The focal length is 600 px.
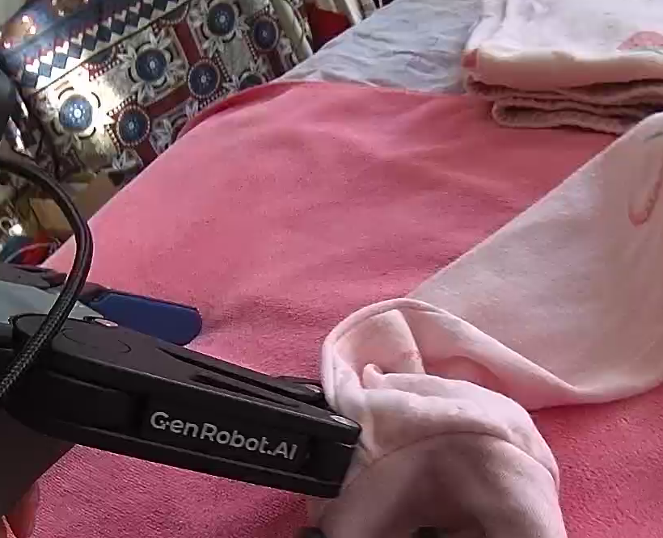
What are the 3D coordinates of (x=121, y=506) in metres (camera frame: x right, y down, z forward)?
(-0.079, 0.084, 0.201)

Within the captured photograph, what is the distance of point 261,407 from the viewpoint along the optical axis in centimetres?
13.0

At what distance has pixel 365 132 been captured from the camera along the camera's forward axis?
1.131 feet

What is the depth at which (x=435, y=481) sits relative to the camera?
13.4 cm

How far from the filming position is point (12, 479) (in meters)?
0.144

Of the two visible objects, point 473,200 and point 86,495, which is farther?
point 473,200

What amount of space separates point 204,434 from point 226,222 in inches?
7.92

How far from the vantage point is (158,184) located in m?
0.371

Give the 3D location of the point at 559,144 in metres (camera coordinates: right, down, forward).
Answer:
(0.111, -0.066, 0.284)

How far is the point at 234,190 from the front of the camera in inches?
13.11

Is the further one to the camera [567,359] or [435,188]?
[435,188]

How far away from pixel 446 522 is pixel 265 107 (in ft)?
1.060

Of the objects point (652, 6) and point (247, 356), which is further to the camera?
point (652, 6)

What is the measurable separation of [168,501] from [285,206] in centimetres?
16.6

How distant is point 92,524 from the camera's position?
0.198 metres

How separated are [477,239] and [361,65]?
0.777 ft

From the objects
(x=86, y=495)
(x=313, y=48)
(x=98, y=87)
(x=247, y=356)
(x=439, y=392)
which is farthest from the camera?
(x=313, y=48)

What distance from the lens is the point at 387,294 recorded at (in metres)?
0.241

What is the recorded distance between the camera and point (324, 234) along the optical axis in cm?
28.7

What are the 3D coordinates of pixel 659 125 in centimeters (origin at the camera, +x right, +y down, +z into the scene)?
(11.8, -5.9, 19.7)

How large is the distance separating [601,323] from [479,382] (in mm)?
49

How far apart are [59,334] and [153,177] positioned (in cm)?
27.3

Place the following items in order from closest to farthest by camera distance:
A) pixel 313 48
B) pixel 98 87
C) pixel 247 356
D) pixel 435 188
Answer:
1. pixel 247 356
2. pixel 435 188
3. pixel 98 87
4. pixel 313 48
